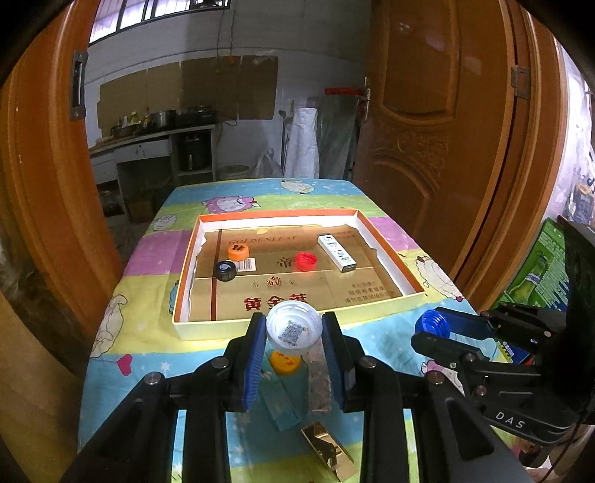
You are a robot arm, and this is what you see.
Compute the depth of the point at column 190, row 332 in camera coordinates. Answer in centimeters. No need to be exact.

Approximately 21cm.

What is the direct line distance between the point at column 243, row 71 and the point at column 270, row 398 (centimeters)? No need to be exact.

Somewhere around 229cm.

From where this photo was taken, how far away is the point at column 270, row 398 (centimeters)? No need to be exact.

Roughly 18cm from the viewpoint.

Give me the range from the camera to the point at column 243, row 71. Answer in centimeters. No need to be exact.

The point at column 243, row 71 sits about 149cm away.

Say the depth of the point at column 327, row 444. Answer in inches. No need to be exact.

The point at column 327, row 444 sits about 5in away.

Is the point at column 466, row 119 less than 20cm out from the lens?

no

